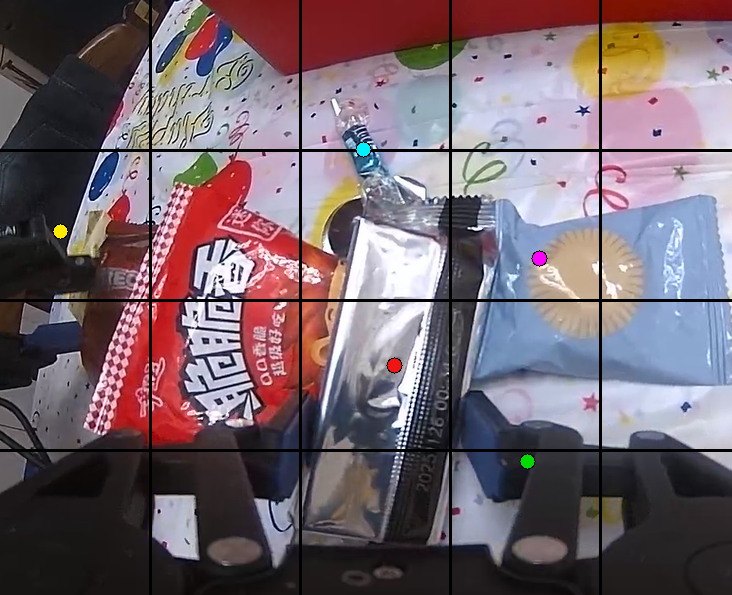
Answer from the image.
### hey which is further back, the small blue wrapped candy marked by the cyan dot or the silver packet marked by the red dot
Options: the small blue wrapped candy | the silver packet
the small blue wrapped candy

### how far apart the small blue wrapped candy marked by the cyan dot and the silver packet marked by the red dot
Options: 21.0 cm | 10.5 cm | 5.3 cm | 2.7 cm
10.5 cm

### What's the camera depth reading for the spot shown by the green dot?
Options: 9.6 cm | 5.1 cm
9.6 cm

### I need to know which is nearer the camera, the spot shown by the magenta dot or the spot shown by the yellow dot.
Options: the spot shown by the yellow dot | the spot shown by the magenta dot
the spot shown by the magenta dot

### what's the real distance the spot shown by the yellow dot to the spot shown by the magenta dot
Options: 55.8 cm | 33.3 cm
55.8 cm

